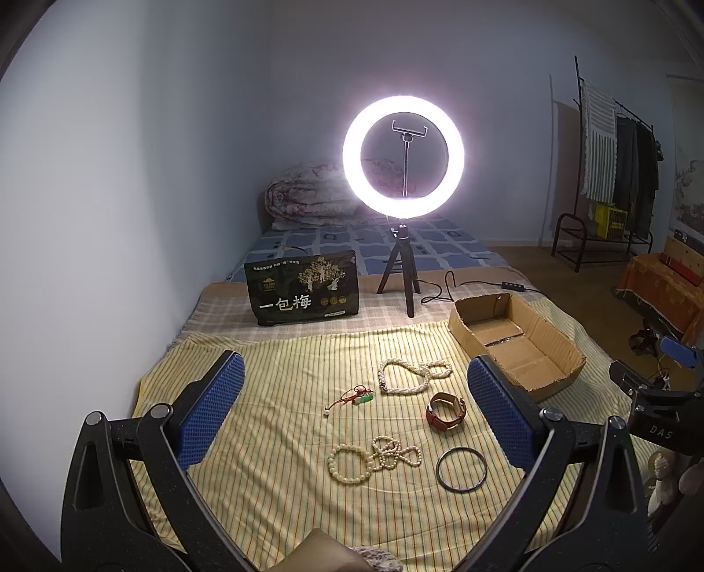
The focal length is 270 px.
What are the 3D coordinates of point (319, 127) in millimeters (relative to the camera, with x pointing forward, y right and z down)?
(1541, -216, -965)

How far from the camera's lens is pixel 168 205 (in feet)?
1.69

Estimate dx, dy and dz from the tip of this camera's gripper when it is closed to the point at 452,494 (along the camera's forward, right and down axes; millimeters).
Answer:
(106, 121, 229)

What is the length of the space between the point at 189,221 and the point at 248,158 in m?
0.62

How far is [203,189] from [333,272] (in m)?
0.49

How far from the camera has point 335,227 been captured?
1.33 meters

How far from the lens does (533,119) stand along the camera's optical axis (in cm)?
153.4

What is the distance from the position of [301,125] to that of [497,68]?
1.54 m

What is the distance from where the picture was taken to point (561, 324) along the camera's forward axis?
1.655 ft

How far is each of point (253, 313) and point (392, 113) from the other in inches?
21.32

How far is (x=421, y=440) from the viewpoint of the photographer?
31.8cm

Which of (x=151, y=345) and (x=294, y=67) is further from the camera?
(x=294, y=67)

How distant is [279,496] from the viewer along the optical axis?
24.1 cm

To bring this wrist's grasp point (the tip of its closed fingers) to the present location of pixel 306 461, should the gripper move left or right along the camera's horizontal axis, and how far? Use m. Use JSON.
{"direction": "left", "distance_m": 0.060}

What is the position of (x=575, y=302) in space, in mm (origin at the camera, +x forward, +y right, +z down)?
(1196, 1309, 141)

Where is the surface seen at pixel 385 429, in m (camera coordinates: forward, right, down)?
(0.341, 0.046, 0.214)

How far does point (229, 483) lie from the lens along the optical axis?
0.812 ft

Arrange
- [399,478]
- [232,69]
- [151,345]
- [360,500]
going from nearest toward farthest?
1. [360,500]
2. [399,478]
3. [151,345]
4. [232,69]

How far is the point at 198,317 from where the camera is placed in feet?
1.96

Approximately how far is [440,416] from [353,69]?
186.3cm

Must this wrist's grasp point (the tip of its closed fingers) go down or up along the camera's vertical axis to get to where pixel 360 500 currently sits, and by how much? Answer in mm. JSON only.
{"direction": "down", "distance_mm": 230}

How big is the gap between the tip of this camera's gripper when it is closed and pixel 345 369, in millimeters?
349

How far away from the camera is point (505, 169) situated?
1739 millimetres

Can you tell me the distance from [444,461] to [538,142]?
2352 millimetres

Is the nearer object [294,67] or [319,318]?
[319,318]

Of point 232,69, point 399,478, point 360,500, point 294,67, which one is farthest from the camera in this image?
point 294,67

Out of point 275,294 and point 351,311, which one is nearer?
point 275,294
